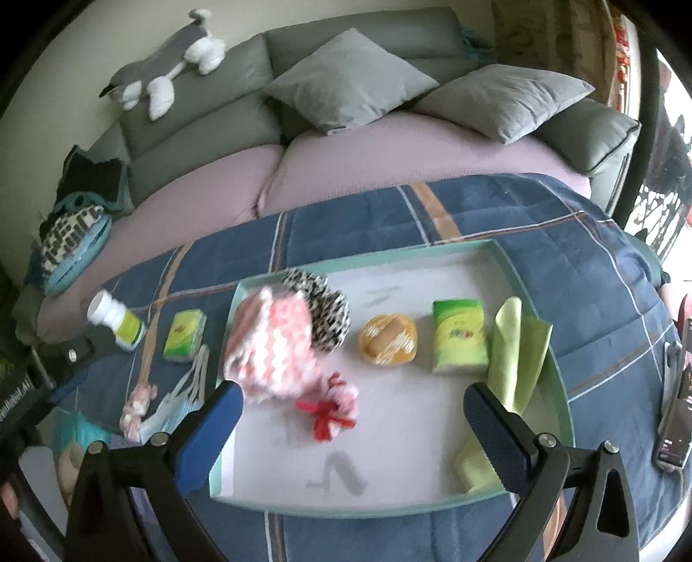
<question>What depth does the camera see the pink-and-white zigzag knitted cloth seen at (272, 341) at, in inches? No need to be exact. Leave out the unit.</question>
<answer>8</answer>
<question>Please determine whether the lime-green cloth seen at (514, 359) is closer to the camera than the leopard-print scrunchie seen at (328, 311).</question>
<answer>yes</answer>
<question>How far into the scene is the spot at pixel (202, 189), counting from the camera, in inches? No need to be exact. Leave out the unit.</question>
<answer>25</answer>
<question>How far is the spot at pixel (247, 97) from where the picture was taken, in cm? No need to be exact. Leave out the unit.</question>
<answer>71</answer>
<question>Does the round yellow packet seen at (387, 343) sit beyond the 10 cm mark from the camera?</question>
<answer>yes</answer>
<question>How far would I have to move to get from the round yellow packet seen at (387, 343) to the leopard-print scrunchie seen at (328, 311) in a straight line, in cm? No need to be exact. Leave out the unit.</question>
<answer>6</answer>
